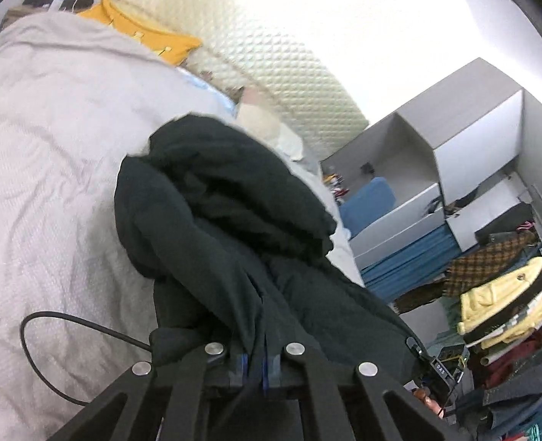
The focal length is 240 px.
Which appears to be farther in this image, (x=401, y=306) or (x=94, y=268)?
(x=401, y=306)

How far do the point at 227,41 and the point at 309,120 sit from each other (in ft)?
2.203

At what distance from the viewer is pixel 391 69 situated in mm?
1163

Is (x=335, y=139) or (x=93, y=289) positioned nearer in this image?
(x=93, y=289)

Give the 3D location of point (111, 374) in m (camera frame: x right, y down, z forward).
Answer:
(-0.204, 0.196, 0.201)

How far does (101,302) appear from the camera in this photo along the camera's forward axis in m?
0.244

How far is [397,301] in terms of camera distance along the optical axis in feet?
4.331

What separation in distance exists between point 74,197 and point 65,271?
13.0 centimetres

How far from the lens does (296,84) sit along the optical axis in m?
1.147

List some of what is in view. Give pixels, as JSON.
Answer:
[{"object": "bedspread", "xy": [41, 157]}]

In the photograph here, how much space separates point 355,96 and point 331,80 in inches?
10.75

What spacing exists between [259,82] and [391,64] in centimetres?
89.7

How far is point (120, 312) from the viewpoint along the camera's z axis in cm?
25.9

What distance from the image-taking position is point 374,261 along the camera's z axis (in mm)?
2112

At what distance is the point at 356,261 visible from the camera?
202.7 centimetres

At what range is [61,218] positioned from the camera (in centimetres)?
24.5

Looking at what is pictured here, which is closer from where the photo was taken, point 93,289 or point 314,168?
point 93,289

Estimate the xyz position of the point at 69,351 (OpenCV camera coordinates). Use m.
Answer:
(-0.247, 0.156, 0.172)
